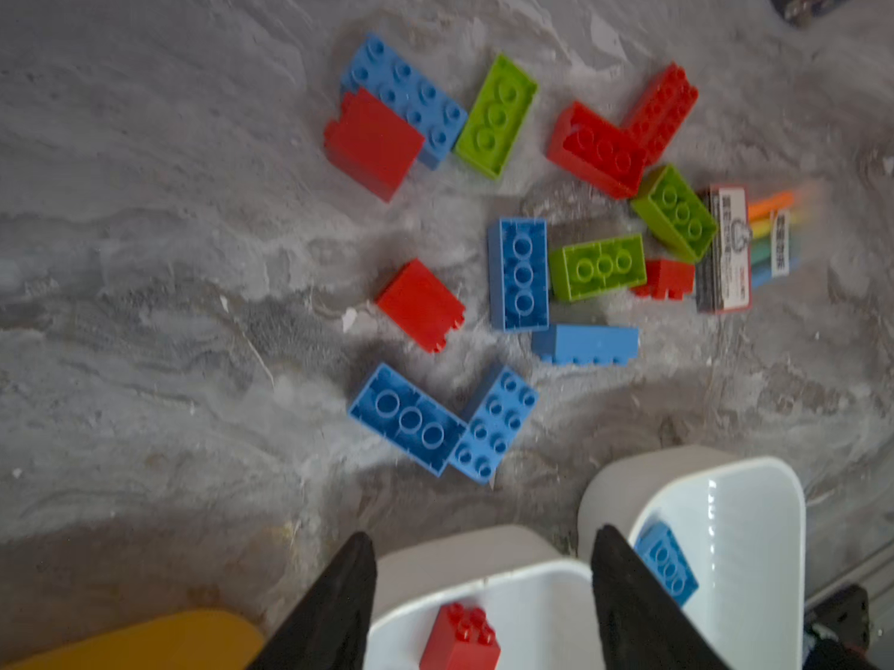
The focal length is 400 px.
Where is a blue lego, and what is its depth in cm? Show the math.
Position in the image: (516, 239)
Opposite edges: (488, 275), (548, 274)
Apparent size = √((548 - 488)² + (275 - 274)²) = 60 px
Actual size ≈ 3.8 cm
Distance = focal length · actual size / apparent size = 400 · 3.8 / 60 = 25.3 cm
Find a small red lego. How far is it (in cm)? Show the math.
Position in the image: (416, 299)
Opposite edges: (394, 279), (449, 331)
Apparent size = √((449 - 394)² + (331 - 279)²) = 76 px
Actual size ≈ 3.9 cm
Distance = focal length · actual size / apparent size = 400 · 3.9 / 76 = 20.5 cm
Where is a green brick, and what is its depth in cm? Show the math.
Position in the image: (504, 101)
Opposite edges: (474, 167), (519, 69)
Apparent size = √((519 - 474)² + (167 - 69)²) = 108 px
Actual size ≈ 6.5 cm
Distance = focal length · actual size / apparent size = 400 · 6.5 / 108 = 24.1 cm
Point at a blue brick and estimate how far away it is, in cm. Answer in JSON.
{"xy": [380, 71], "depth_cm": 21.4}
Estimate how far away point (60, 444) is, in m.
0.189
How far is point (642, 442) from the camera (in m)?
0.316
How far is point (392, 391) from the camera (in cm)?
22.7
